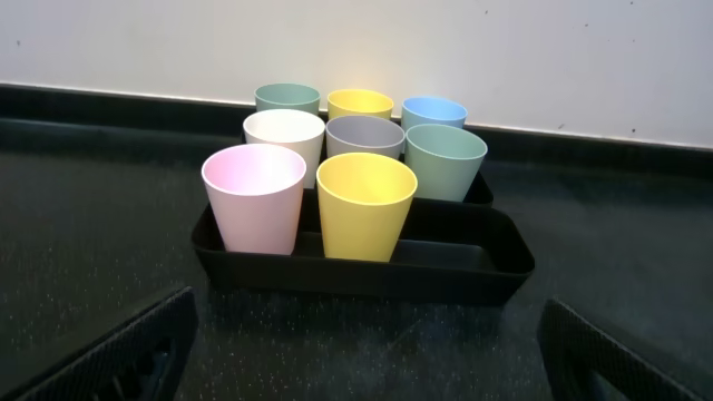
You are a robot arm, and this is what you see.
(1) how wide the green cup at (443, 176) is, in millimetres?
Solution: 65
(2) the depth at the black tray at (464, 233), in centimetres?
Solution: 33.4
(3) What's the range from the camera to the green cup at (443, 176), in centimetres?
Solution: 31.9
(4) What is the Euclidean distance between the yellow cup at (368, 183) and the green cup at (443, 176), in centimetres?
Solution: 7.0
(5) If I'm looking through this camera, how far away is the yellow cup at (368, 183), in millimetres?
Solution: 304
